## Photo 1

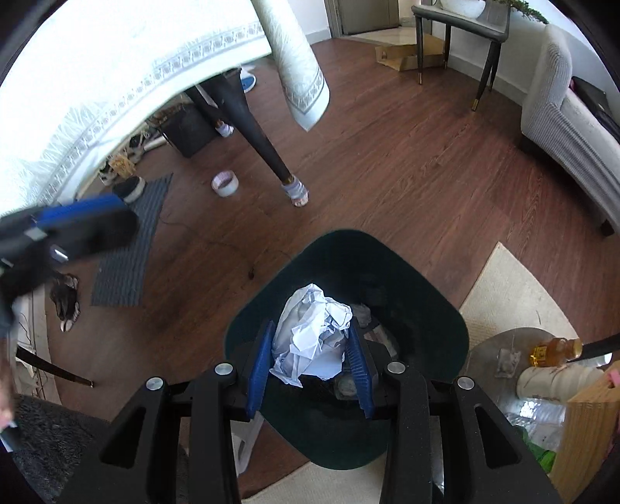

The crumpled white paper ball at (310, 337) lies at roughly 8.8 cm from the camera.
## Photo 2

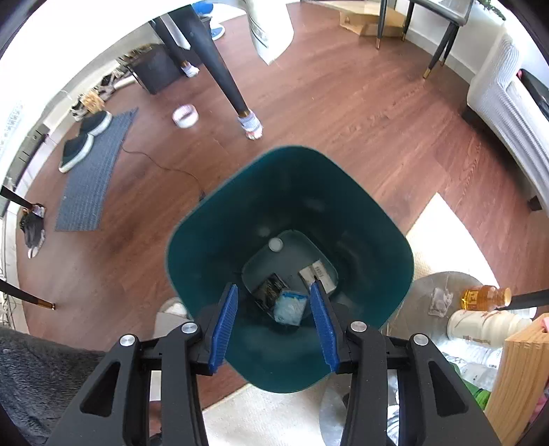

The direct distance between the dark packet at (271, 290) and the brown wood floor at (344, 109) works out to 58.0 cm.
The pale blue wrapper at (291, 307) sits 41.6 cm from the camera.
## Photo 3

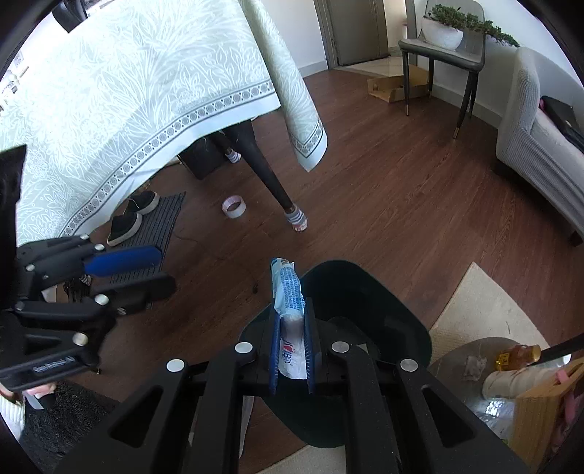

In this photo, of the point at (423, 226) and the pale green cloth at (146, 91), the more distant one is the point at (423, 226).
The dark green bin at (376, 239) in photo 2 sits 24.2 cm from the camera.
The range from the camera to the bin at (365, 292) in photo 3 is 33.9 cm.
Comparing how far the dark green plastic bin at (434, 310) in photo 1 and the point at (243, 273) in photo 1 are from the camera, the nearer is the dark green plastic bin at (434, 310) in photo 1.
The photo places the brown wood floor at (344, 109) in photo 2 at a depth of 59.8 cm.
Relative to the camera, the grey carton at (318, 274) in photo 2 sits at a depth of 44.7 cm.
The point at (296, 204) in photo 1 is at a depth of 62.4 cm.
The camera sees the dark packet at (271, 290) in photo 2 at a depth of 43.4 cm.
